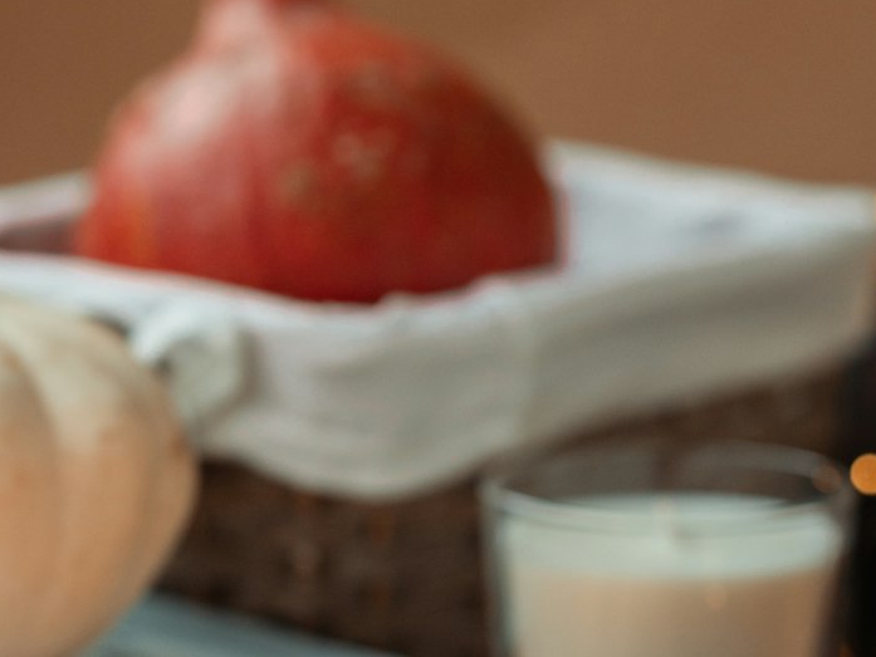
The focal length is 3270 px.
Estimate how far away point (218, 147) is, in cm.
78.3
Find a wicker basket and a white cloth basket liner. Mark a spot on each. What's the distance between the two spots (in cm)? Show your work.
Wicker basket: pixel (422, 540), depth: about 75.6 cm
White cloth basket liner: pixel (464, 348), depth: about 73.2 cm
Difference in the image plane: about 4.4 cm
Depth difference = 75.6 - 73.2 = 2.4 cm
Distance = sqrt(difference in the image plane^2 + depth difference^2) = sqrt(4.4^2 + 2.4^2) = 5.0 cm
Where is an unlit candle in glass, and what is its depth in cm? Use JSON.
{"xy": [685, 636], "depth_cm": 70.9}
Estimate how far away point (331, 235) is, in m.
0.77
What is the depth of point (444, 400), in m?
0.74
